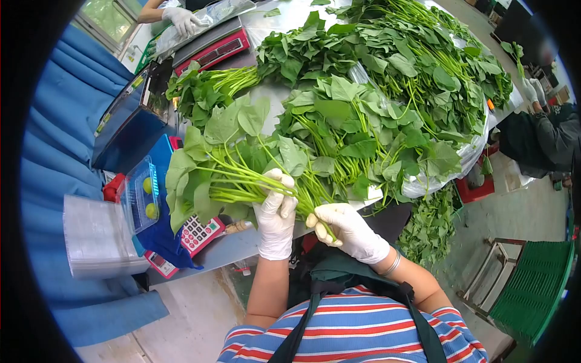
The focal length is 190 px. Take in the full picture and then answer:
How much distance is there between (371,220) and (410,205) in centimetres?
11.3

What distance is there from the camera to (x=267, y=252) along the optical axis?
0.282 m

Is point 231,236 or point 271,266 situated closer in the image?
point 271,266

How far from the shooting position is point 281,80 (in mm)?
485

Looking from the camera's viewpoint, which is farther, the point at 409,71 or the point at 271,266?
the point at 409,71

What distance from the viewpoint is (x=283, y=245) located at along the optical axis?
288 mm

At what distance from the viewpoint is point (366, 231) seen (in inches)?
10.48

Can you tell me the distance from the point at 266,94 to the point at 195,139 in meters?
0.367

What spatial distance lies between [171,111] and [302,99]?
1.768ft

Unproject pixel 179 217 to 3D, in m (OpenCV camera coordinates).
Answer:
(-0.179, 0.048, 0.220)

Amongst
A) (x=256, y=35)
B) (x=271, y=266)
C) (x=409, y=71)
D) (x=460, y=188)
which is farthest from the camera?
(x=460, y=188)

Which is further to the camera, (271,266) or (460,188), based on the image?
(460,188)

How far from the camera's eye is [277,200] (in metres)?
0.225

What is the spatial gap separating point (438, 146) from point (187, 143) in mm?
469

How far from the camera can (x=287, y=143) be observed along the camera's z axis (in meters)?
0.330

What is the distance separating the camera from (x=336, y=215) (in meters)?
0.265

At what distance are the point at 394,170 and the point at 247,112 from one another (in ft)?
1.031

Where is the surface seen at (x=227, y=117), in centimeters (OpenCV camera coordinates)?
(-9.5, -8.3, 20.7)

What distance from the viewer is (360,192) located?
0.386 meters

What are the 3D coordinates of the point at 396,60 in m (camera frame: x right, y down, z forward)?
(0.232, -0.310, 0.344)

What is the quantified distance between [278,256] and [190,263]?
298 mm

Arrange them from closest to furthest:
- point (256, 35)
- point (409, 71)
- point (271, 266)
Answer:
1. point (271, 266)
2. point (409, 71)
3. point (256, 35)

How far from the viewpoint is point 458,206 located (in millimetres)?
899
